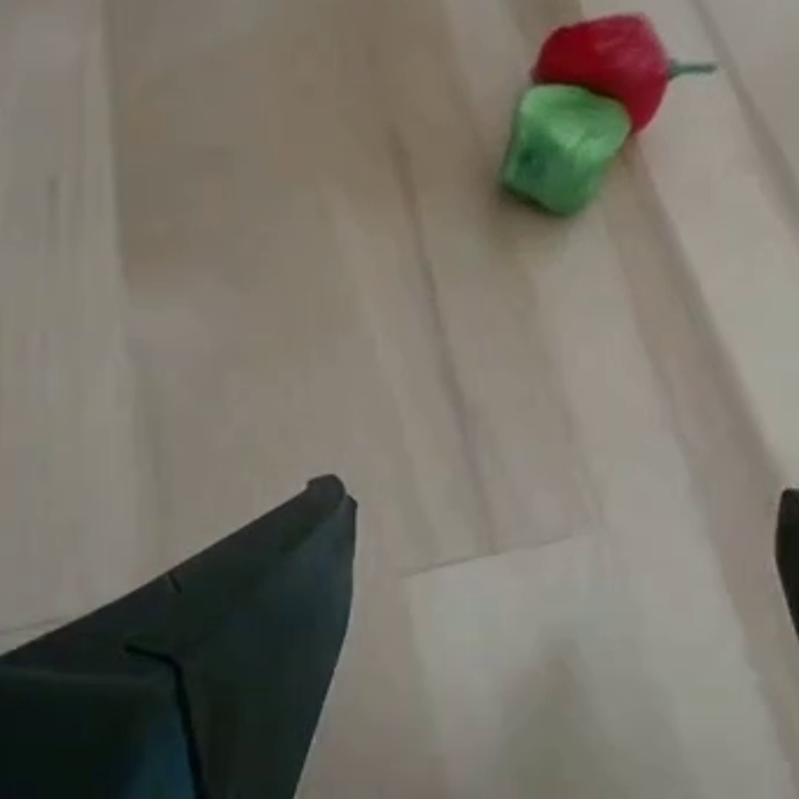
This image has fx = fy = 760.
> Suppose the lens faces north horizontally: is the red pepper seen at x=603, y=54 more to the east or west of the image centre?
East.
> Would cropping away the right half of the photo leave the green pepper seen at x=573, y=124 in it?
No.
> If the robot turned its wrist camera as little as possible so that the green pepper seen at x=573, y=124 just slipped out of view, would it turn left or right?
Left.
